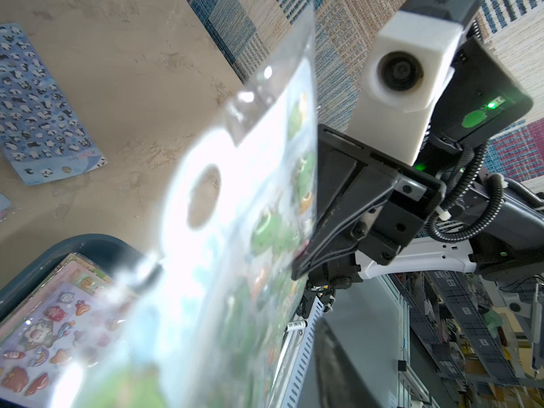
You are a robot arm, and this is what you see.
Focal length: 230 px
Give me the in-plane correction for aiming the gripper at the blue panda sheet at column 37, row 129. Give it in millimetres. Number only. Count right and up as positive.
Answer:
[-316, 27]
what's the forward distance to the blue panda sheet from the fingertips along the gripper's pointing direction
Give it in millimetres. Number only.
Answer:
244
